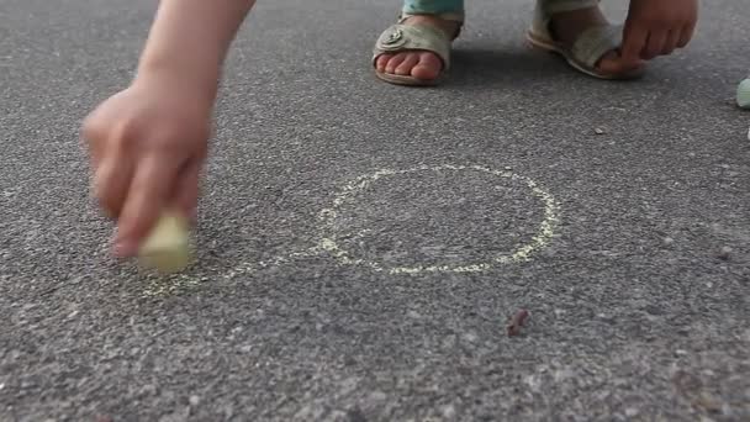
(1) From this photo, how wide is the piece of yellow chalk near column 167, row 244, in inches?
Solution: 0.9 inches
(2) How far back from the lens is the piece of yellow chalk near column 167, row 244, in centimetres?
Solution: 58.7 centimetres
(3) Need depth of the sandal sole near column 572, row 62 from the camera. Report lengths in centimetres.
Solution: 100.1 centimetres
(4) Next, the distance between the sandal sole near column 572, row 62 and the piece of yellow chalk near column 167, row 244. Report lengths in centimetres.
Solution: 52.1 centimetres
